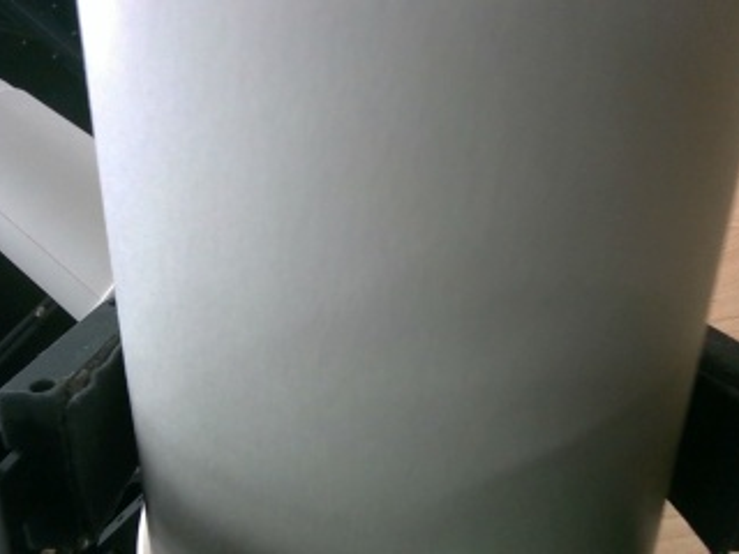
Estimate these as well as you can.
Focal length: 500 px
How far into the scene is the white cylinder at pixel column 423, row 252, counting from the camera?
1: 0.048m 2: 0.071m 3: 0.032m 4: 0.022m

1: 0.048m

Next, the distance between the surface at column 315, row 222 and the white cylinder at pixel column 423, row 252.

0.011m

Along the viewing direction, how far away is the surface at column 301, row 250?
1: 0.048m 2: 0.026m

1: 0.048m

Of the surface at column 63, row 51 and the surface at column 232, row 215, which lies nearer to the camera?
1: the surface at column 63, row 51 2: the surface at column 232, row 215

2: the surface at column 232, row 215

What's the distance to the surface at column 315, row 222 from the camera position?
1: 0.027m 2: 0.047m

2: 0.047m

